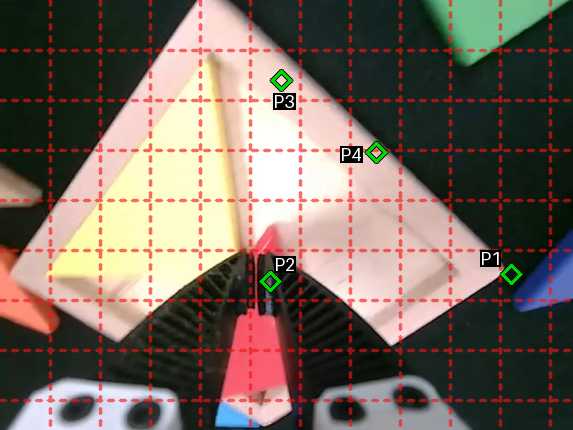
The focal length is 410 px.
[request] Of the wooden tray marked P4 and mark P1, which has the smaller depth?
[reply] The wooden tray marked P4
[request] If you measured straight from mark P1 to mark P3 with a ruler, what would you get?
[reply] Roughly 4 in
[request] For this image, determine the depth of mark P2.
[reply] Roughly 5 in
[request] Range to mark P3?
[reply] Roughly 5 in
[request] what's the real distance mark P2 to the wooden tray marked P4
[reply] Roughly 2 in
